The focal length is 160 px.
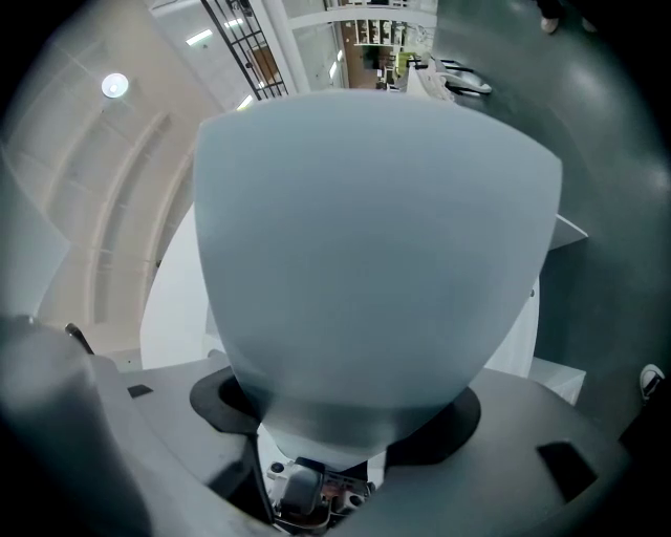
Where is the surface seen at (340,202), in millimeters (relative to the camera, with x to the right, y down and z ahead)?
(2, -15, 36)

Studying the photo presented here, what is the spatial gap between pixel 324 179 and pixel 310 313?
38mm

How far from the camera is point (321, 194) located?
0.036 meters

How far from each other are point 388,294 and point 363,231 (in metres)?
0.018

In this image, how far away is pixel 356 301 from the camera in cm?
4.4

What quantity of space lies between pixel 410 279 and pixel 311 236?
0.092 feet

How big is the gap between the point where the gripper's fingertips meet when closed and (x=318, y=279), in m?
0.080

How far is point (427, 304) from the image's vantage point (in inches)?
1.61

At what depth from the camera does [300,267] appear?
0.043m

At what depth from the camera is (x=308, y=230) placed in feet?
0.129

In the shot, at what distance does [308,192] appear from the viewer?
3.6 centimetres

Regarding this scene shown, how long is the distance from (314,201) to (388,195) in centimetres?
1.8

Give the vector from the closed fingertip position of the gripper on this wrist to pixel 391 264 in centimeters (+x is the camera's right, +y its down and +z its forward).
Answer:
(2.2, -5.4, -6.8)

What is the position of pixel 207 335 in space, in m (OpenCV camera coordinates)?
(-0.756, 0.407, 0.752)

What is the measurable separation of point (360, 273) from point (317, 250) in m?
0.013

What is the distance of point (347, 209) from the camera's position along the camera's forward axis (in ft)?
0.119

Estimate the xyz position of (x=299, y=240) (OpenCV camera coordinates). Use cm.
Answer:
(-0.9, -0.7, 4.1)

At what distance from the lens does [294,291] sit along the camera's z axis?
0.151ft

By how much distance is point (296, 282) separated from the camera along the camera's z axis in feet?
0.148
